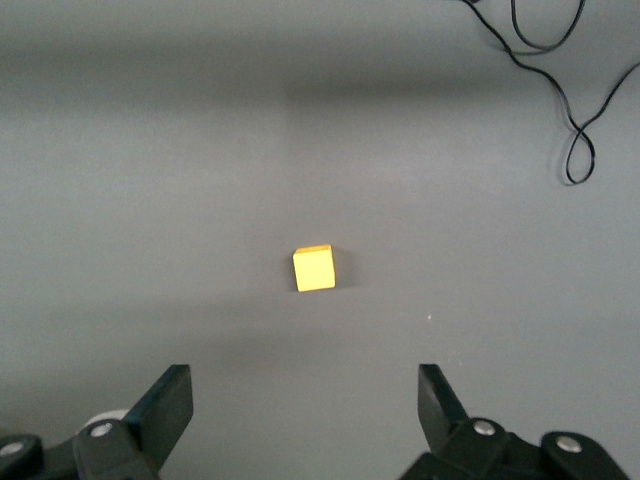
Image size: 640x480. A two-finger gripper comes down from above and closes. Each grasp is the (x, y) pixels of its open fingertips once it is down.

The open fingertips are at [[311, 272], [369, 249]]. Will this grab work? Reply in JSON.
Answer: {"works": false, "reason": "finger_hits_object"}

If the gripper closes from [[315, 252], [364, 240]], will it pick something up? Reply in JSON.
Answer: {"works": false, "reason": "finger_hits_object"}

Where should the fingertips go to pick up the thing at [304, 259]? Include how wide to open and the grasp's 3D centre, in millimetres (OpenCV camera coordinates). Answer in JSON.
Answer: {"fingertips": [[290, 269], [340, 263]], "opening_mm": 70, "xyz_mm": [-10, 35, 542]}

